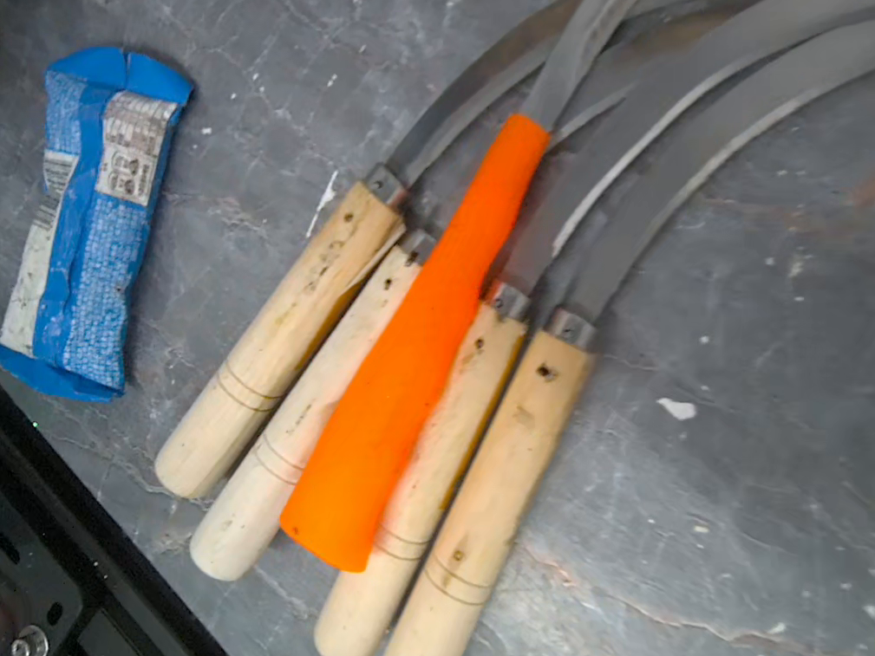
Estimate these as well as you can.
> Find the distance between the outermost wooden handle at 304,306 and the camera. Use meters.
0.200 m, roughly.
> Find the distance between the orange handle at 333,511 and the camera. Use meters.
0.178 m, roughly.
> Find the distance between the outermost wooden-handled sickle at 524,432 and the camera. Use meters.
0.182 m, roughly.
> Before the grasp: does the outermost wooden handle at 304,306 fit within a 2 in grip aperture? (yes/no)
Yes.
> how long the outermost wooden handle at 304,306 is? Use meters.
Best guess, 0.124 m.
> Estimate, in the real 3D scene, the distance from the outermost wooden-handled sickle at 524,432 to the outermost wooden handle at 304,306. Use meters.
About 0.085 m.
